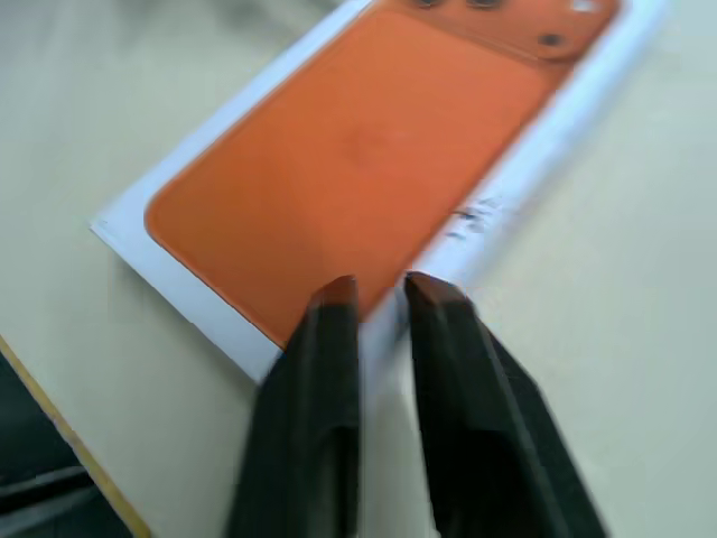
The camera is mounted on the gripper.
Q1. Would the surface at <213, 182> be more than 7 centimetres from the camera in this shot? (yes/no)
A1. Yes

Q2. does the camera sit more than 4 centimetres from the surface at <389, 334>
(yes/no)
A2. Yes

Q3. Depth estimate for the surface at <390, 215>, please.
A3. 11.5 centimetres

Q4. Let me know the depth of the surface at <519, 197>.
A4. 11.7 centimetres

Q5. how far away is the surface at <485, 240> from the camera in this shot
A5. 11.3 centimetres

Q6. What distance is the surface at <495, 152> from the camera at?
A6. 12.3 centimetres

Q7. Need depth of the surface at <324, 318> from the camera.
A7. 7.5 centimetres

